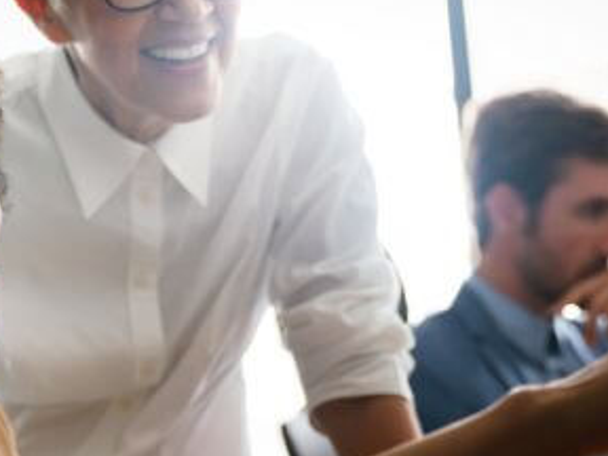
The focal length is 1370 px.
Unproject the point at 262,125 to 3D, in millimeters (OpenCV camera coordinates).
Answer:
(-48, -120, 1614)

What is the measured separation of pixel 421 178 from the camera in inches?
144

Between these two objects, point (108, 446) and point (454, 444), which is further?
point (108, 446)

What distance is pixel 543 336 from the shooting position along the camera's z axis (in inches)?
73.4

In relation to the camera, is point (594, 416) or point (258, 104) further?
point (258, 104)

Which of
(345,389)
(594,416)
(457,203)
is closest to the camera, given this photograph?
(594,416)

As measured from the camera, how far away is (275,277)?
5.30 ft

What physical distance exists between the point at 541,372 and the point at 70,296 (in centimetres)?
67

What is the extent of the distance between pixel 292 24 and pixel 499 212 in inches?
67.3

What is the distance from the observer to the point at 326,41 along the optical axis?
3603mm

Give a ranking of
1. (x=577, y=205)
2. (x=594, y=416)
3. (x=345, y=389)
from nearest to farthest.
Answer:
(x=594, y=416) < (x=345, y=389) < (x=577, y=205)

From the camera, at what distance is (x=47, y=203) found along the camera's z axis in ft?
5.10

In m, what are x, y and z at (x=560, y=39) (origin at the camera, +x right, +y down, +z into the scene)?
(0.70, -0.51, 3.76)

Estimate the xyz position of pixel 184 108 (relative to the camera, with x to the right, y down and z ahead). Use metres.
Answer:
(-0.12, -0.12, 1.41)

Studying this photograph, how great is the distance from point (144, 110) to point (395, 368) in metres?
0.39

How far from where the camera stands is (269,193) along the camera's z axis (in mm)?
1595

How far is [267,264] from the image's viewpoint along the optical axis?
5.33ft

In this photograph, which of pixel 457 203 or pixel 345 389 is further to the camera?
pixel 457 203

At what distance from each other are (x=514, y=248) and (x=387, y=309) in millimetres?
371

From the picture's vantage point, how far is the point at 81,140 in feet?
5.03

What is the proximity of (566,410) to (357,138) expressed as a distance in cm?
95

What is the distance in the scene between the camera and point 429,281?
3848mm

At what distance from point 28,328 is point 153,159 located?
240mm
